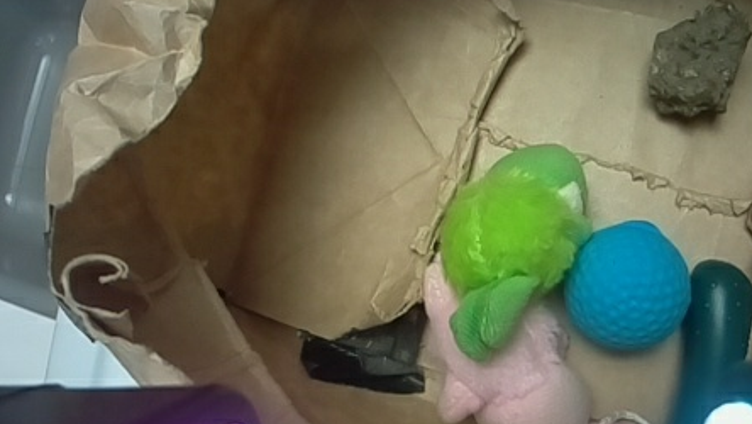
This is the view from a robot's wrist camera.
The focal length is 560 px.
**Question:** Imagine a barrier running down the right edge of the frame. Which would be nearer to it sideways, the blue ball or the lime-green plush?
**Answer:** The blue ball

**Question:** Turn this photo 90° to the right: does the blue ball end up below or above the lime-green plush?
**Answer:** Below

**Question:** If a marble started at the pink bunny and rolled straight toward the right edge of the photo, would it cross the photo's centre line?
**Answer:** No

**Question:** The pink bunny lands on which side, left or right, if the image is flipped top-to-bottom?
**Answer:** Right

